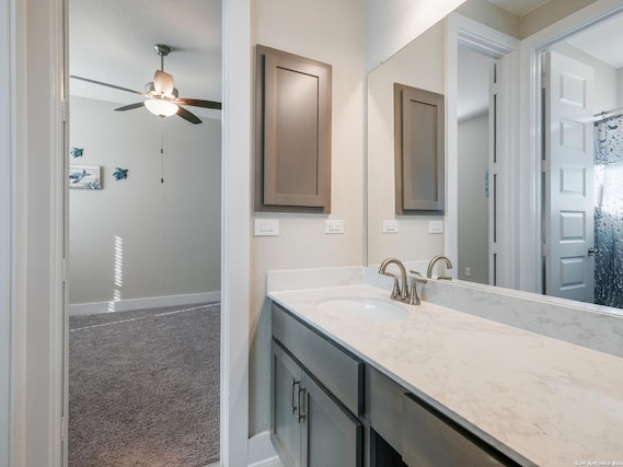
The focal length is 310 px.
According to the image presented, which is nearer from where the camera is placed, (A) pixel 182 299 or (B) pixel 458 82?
(B) pixel 458 82

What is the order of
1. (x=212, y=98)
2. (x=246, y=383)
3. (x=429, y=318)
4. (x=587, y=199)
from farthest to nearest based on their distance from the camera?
(x=212, y=98) → (x=246, y=383) → (x=429, y=318) → (x=587, y=199)

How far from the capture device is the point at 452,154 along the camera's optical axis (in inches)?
54.1

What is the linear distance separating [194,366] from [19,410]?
1452 millimetres

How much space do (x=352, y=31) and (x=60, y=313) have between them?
2084 millimetres

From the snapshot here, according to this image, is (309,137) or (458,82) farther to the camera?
(309,137)

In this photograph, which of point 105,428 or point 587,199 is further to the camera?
point 105,428

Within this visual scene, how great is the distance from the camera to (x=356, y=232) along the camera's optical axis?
185 cm

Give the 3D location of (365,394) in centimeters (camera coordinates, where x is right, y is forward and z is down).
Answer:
(16, 89, 46)

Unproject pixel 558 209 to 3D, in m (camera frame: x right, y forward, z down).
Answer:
(0.80, 0.97, -0.08)

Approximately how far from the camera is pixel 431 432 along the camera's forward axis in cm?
64

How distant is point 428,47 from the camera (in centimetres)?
148

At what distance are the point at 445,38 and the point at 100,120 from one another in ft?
13.6

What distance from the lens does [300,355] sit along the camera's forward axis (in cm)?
126

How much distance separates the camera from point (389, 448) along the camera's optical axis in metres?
0.88

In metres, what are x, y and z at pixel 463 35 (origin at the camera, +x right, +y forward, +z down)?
(0.64, 1.28, -0.83)

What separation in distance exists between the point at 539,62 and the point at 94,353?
3.68m

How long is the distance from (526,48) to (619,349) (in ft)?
3.24

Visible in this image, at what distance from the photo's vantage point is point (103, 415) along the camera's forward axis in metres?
1.94

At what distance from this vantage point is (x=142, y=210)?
164 inches

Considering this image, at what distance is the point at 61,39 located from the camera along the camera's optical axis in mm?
1335

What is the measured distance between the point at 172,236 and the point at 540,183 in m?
4.32

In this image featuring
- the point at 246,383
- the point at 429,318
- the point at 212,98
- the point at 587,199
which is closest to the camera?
the point at 587,199
